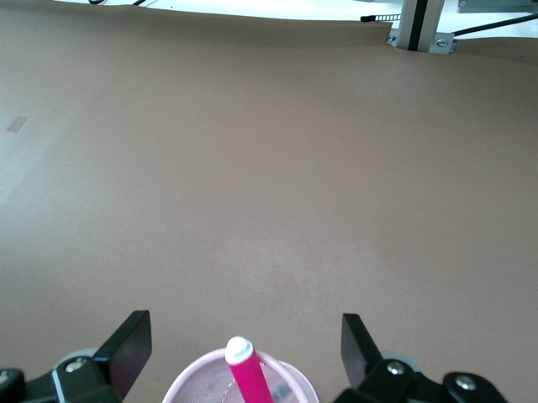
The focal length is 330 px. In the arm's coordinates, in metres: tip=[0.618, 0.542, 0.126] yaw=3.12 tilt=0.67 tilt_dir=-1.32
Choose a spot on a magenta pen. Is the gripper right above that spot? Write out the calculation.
Magenta pen: at (241, 357)
Where the gripper would land: (290, 347)
Gap right in the image ≈ -0.010 m
Gap up in the image ≈ -0.015 m
Image right, in the arm's axes = (cos(yaw), sin(yaw)) = (cos(3.12), sin(3.12)) = (-1.000, 0.022)
Image up, in the arm's axes = (-sin(yaw), cos(yaw)) = (-0.022, -1.000)
Move = gap right × image right + gap up × image up = -0.010 × (-1.000, 0.022) + (-0.015) × (-0.022, -1.000) = (0.010, 0.015) m
Target = tip + move = (0.618, 0.542) + (0.010, 0.015) = (0.628, 0.557) m
Distance to move = √(0.010² + 0.015²) = 0.018 m
Lined up (within 0.02 m)? 0.018 < 0.02, so yes
